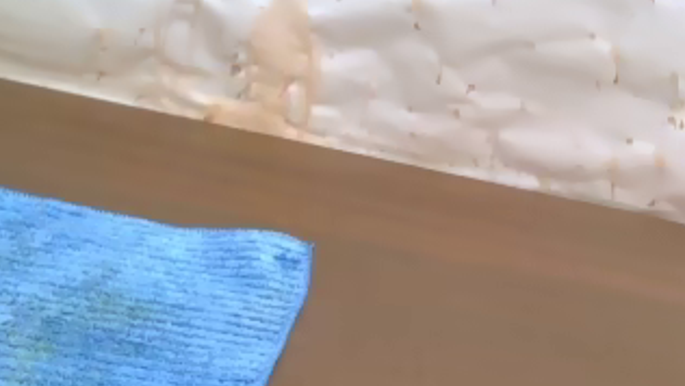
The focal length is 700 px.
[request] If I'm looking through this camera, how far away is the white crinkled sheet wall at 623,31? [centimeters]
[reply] 55.8 cm
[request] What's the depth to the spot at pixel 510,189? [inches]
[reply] 23.8 in
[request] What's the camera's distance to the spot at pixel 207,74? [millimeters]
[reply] 619 mm
